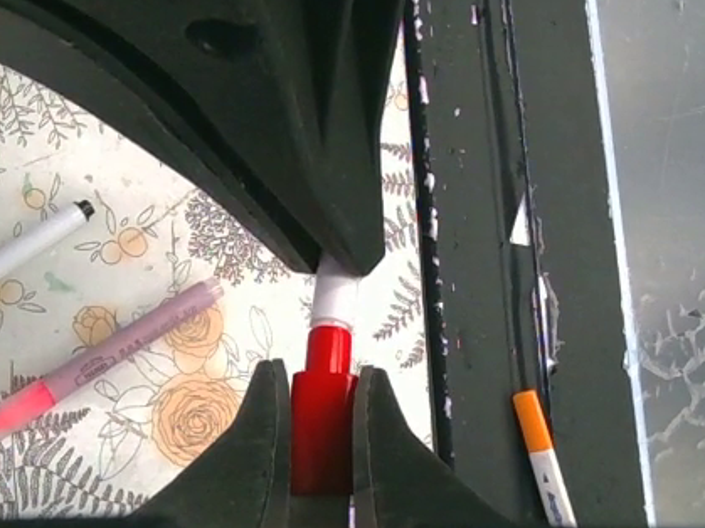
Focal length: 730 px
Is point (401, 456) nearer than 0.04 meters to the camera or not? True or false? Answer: False.
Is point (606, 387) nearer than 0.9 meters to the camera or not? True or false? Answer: True.
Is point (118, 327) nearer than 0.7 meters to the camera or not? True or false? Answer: True.
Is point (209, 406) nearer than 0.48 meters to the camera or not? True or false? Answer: True.
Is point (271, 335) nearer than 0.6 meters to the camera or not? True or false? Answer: True.
